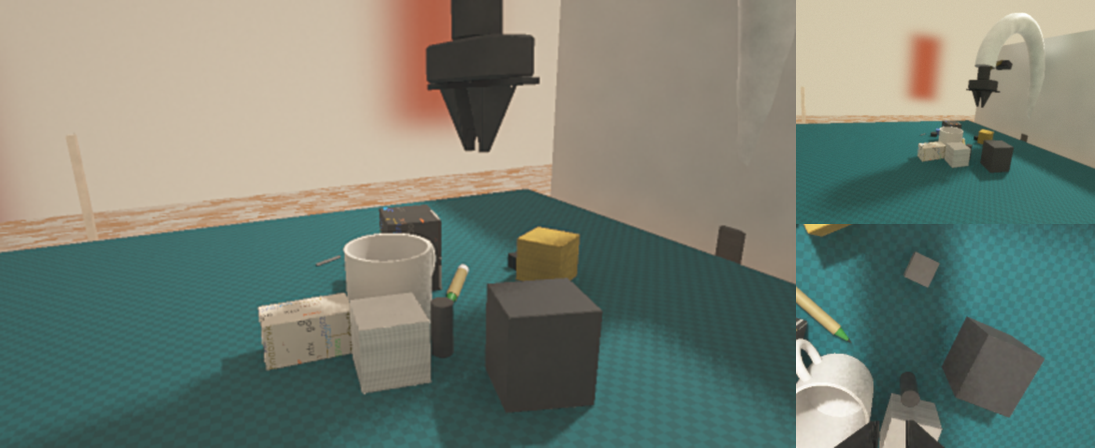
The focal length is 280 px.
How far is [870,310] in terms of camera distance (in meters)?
0.32

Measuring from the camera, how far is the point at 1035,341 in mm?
371

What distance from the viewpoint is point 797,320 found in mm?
300

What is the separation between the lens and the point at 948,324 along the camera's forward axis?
1.128ft

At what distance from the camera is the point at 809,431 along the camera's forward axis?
0.30 m

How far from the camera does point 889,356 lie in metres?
0.34
